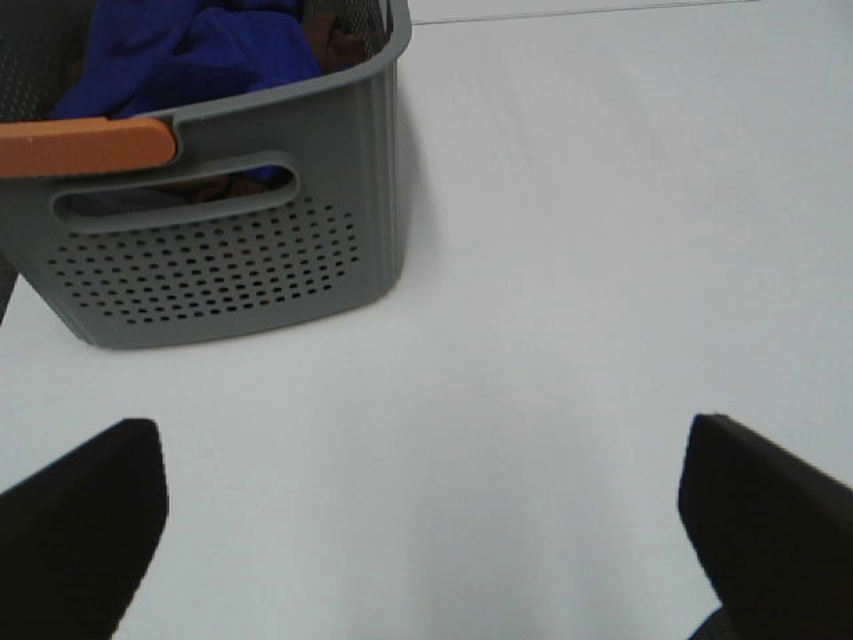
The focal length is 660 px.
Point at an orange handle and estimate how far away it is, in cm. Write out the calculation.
Position in the image: (80, 146)
Opposite edges: (86, 119), (89, 175)
Apparent size = sqrt((89 - 86)^2 + (175 - 119)^2) = 56 px
Actual size ≈ 2.6 cm
Depth = focal length * actual size / apparent size = 660 * 2.6 / 56 = 30.6 cm
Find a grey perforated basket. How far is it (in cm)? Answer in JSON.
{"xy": [241, 255], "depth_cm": 38.2}
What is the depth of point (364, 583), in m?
0.356
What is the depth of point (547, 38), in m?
0.668
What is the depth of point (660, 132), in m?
0.575
